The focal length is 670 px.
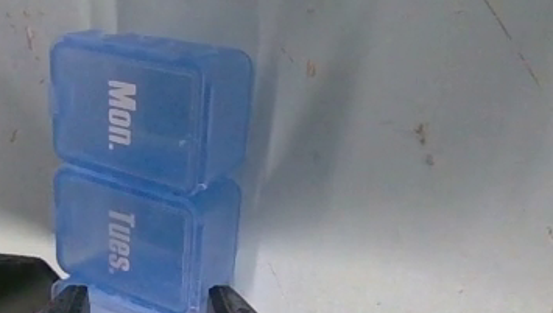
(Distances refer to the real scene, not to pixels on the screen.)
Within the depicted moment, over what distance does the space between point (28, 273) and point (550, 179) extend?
0.119 meters

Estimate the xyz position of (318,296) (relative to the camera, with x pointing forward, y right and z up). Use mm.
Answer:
(153, 9, -32)

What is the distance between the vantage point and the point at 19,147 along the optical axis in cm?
17.7

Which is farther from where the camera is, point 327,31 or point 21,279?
point 21,279

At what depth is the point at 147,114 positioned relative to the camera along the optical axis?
0.427ft

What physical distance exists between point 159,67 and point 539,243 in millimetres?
78

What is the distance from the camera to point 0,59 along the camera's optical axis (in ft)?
0.565

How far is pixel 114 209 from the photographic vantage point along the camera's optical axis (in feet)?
0.454

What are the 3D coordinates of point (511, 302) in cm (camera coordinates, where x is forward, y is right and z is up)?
(13.8, 4.5, -2.9)

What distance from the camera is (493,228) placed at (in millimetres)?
135

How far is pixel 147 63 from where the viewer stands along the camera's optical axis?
128 mm

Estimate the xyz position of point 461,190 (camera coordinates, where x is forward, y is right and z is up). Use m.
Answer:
(0.136, 0.034, -0.007)

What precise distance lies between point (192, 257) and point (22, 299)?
0.059 metres

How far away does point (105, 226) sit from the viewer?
141 mm

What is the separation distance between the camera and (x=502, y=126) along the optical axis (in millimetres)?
130

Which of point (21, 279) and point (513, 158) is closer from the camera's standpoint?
point (513, 158)

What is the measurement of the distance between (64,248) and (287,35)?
68 millimetres

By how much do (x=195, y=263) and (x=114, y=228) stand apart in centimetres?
1.9

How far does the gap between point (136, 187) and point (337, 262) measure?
0.047 m

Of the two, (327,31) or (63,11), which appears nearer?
(327,31)

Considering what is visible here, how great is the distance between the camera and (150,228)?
13.7cm
